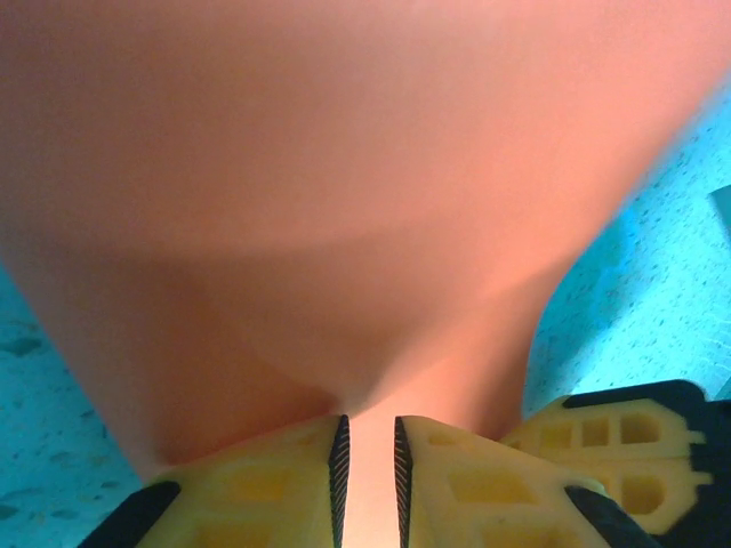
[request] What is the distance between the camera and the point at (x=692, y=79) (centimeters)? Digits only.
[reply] 16.0
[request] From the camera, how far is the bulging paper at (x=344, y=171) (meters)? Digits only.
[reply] 0.072
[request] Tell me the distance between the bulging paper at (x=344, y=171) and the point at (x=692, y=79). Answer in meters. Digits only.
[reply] 0.160
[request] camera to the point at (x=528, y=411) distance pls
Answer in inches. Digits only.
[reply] 6.4
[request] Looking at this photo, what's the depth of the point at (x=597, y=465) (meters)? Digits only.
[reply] 0.123
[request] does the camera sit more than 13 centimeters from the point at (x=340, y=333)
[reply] no
